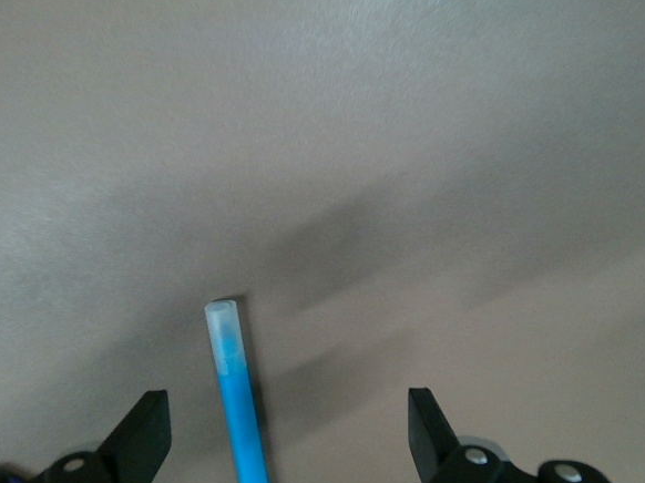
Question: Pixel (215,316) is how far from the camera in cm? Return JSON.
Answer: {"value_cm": 21.1}

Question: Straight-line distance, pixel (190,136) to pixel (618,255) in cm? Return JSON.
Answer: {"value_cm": 22.1}

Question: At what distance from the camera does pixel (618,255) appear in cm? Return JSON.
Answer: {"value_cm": 22.0}

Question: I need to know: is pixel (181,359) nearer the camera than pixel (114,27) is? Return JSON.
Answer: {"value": false}

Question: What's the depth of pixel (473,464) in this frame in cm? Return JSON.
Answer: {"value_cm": 10.2}

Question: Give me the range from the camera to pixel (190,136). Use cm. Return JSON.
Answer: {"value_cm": 19.4}

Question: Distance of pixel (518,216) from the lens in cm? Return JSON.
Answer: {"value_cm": 21.2}

